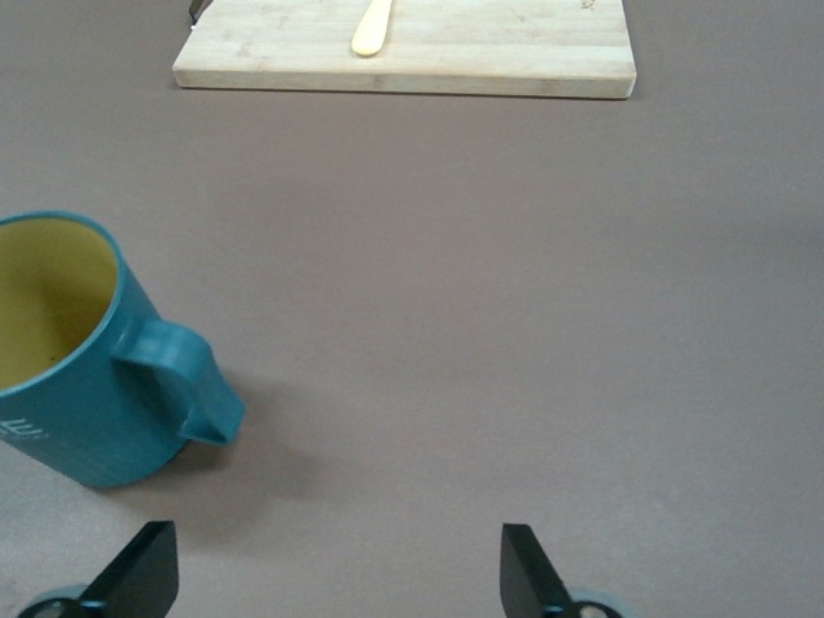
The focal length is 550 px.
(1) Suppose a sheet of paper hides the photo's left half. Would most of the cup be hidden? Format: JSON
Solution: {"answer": "yes"}
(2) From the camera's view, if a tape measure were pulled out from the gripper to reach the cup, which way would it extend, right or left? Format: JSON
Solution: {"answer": "left"}
